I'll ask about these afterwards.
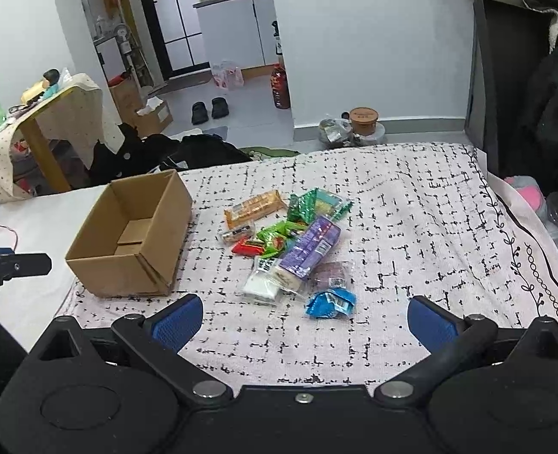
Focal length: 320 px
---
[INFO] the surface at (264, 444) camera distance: 4.4 centimetres
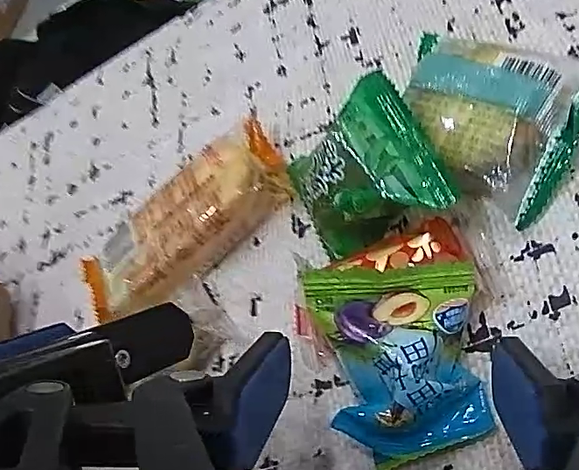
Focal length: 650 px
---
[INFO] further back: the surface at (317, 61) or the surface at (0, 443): The surface at (317, 61)
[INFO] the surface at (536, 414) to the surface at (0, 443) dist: 7.8 centimetres
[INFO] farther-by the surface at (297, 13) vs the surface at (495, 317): 11.2 centimetres
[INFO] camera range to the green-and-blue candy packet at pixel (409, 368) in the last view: 16.8 centimetres
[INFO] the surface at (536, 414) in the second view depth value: 9.2 centimetres
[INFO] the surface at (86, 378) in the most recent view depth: 14.0 centimetres
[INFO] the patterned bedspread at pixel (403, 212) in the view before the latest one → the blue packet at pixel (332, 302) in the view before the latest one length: 18.1 centimetres
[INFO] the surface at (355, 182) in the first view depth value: 54.3 centimetres
